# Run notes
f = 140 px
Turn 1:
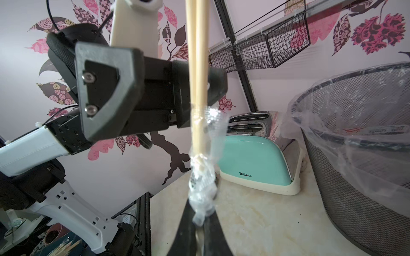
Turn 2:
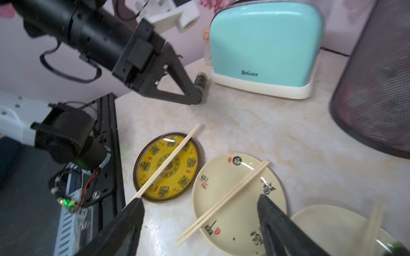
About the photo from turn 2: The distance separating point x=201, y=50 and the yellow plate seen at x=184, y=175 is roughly 54.1 cm.
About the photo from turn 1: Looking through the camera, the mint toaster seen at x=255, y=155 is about 41.9 cm away.
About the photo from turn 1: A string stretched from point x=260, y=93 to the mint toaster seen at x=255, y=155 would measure 45.0 cm.
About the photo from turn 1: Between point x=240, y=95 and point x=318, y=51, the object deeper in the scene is point x=240, y=95.
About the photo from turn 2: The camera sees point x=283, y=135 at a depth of 31.8 cm.
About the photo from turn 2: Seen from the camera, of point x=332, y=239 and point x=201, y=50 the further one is point x=201, y=50.
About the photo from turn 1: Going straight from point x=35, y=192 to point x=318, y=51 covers 81.7 cm.
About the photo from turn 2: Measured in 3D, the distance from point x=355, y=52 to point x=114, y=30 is 39.6 cm.
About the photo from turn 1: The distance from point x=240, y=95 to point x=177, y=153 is 47.4 cm.
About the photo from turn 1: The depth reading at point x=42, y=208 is 31.3 cm.
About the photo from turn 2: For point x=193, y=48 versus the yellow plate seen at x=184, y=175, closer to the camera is the yellow plate seen at x=184, y=175.
